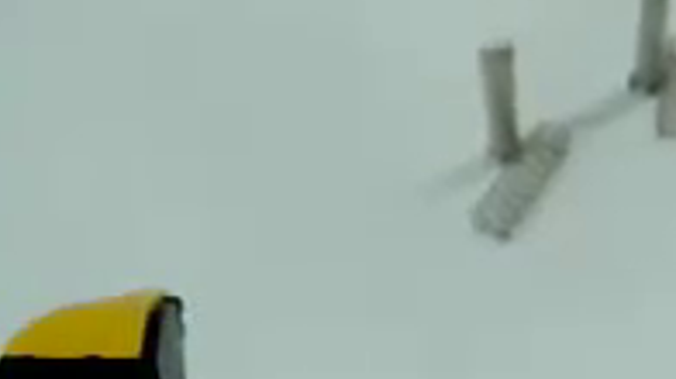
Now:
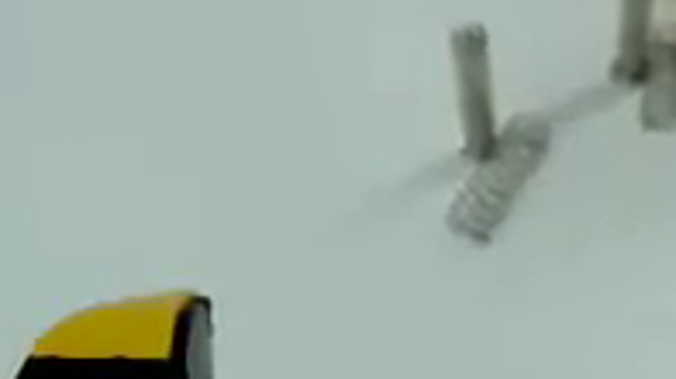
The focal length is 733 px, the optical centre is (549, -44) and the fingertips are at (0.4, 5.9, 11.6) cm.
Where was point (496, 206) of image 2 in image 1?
[519, 207]
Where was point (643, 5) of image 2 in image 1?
[660, 19]
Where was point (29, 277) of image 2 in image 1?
[62, 262]
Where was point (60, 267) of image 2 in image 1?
[91, 258]
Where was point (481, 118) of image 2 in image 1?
[505, 126]
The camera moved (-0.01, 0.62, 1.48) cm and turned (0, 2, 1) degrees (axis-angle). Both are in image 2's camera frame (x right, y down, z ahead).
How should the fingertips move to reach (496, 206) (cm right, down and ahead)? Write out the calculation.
In image 1: (519, 207)
Lens distortion: small
Corrected for the turn = (519, 207) rotated by (0, -2, -1) degrees = (498, 208)
Parallax in x = 498 - 496 = 2 px, too small to triangulate
Depth by eye ≈ 25.0 cm
Right of the camera ≈ -1.9 cm
Down from the camera ≈ 8.9 cm
From the fingertips = (right, down, depth) - fingertips = (-1.9, 8.9, 25.0) - (0.4, 5.9, 11.6) = (-2.3, 3.0, 13.4) cm
Is that point where the fingertips would close? no
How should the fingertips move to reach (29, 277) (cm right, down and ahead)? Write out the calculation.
In image 1: (62, 262)
Lens distortion: too large to triangulate
Depth by eye ≈ 20.6 cm
Right of the camera ≈ -19.7 cm
Down from the camera ≈ 12.2 cm
From the fingertips = (right, down, depth) - fingertips = (-19.7, 12.2, 20.6) - (0.4, 5.9, 11.6) = (-20.1, 6.3, 9.0) cm
Is that point where the fingertips would close? no
